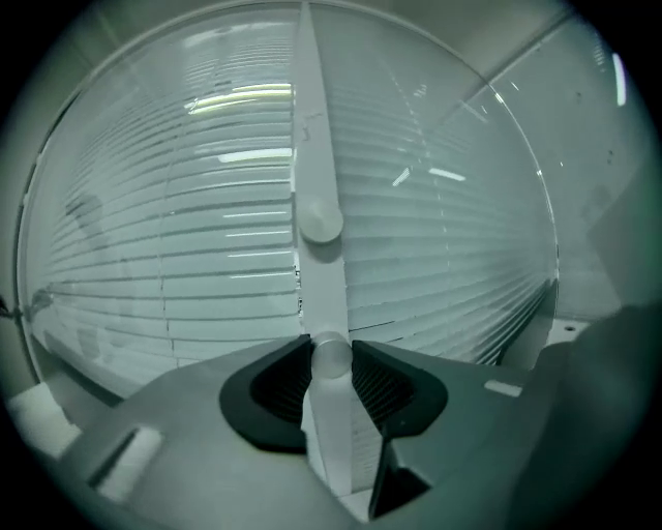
Query: Estimate the camera's range to the spot at pixel (412, 254). (in mm)
Result: 162 mm
Query: Camera distance of the small round white knob @ (322, 223), in mm?
Result: 101 mm
Query: From the white cylindrical blind wand @ (331, 357), how far is the spot at pixel (412, 254), in mm?
Result: 133 mm
Query: Using depth, how far is the small round white knob @ (322, 223) from the blinds @ (186, 238), in mm?
Result: 126 mm
Query: For this image, determine the depth of the spot at pixel (329, 136). (in mm)
Result: 117 mm
Query: Need depth of the spot at pixel (207, 146) from the camera. (in mm)
Result: 111 mm
Query: Can you tell how far the blinds @ (186, 238) is from the camera, in mm?
Result: 111 mm
Query: Can you tell how far the white cylindrical blind wand @ (331, 357) is from the camera, in mm?
Result: 106 mm
